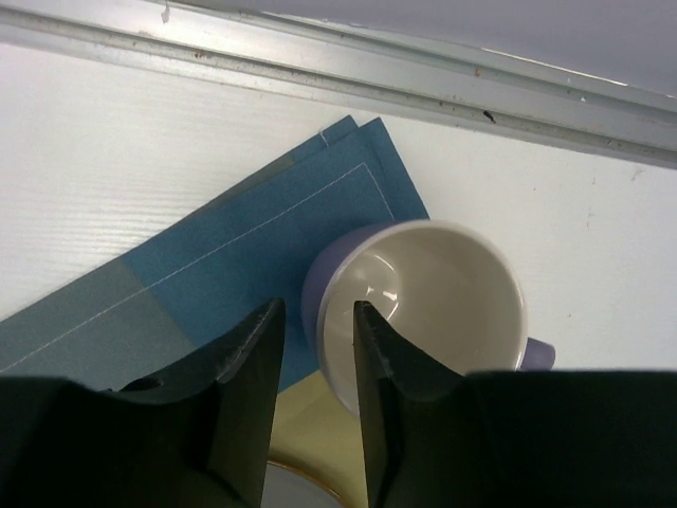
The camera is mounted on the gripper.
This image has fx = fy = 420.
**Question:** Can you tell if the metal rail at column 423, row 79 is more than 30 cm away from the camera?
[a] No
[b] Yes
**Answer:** a

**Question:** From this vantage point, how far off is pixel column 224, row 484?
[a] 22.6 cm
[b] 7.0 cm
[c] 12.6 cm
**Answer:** b

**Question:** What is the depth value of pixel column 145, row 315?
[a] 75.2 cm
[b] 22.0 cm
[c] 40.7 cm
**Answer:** b

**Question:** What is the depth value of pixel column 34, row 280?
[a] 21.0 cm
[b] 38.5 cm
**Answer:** a

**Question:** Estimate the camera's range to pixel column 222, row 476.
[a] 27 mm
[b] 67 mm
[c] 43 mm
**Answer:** b

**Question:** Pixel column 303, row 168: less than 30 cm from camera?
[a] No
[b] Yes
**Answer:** b

